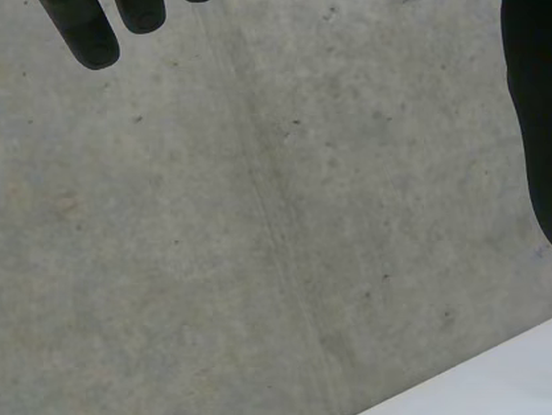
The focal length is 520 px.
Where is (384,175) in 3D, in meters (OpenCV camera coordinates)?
(0.165, -0.049, 0.776)

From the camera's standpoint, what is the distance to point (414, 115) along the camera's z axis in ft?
2.595

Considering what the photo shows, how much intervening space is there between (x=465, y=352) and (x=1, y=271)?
66.1 cm

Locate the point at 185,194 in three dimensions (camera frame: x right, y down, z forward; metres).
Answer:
(-0.121, -0.018, 0.705)

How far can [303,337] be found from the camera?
29.10 inches

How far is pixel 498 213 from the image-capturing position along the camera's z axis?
2.701ft

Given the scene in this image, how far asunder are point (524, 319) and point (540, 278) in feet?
0.240

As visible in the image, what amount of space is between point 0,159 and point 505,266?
746 millimetres

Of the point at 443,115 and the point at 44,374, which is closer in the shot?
the point at 44,374

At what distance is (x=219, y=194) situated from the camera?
71.6 centimetres

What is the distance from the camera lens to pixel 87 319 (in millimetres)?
672

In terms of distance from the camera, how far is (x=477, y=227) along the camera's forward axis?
31.99 inches

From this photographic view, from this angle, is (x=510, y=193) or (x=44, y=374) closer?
(x=44, y=374)

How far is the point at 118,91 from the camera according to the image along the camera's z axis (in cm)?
68.7

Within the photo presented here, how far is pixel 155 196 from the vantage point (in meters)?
0.695

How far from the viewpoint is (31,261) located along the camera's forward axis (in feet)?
2.156

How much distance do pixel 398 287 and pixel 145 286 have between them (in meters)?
0.363

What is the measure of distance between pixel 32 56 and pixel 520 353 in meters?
0.796

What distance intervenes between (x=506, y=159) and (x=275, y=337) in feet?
1.540

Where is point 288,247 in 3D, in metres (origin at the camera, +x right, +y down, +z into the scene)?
(0.018, 0.056, 0.737)
